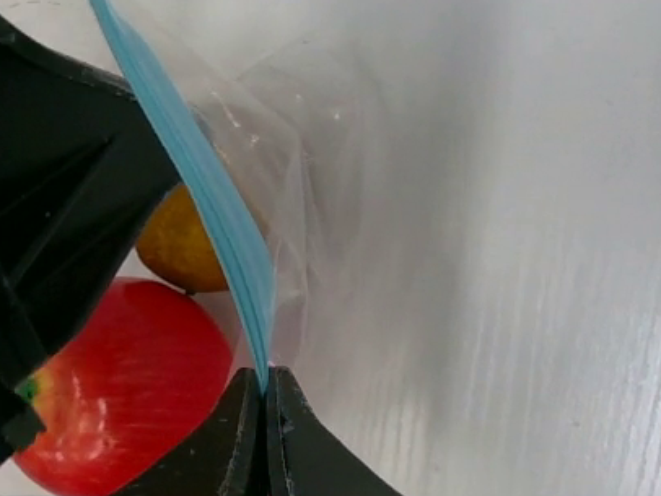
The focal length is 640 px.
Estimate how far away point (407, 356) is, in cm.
23.1
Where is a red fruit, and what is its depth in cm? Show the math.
Pixel: (139, 379)
Edges: (43, 487), (198, 304)
Size in the image = √((198 - 43)² + (487 - 304)²) = 240 px
Real size ≈ 8.1 cm
Depth = focal length · real size / size in the image = 640 · 8.1 / 240 = 21.6 cm
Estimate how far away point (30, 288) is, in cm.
12.9
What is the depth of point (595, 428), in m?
0.207
